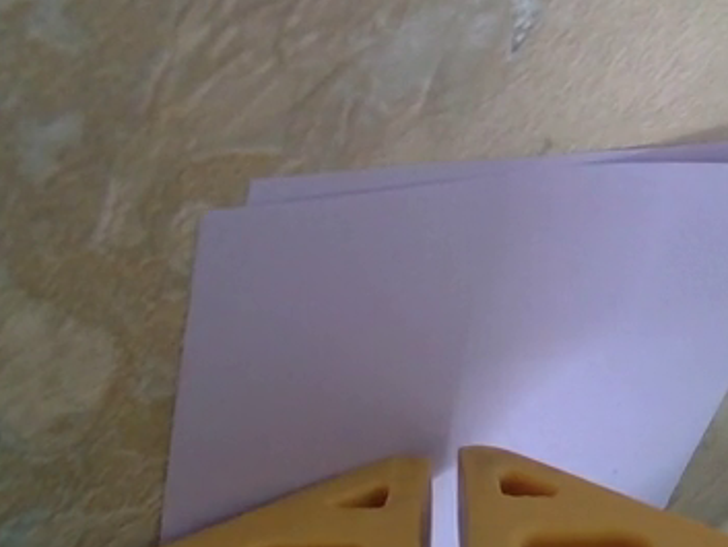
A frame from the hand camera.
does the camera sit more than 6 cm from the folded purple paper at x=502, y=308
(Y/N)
Y.
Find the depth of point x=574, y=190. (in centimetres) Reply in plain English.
Looking through the camera, point x=574, y=190 is about 8.1 cm away.
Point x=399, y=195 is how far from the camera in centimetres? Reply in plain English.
Along the camera's viewing axis, point x=399, y=195 is 6.8 cm out.
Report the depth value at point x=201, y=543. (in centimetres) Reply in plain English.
The z-distance from the camera to point x=201, y=543 is 7.4 cm.
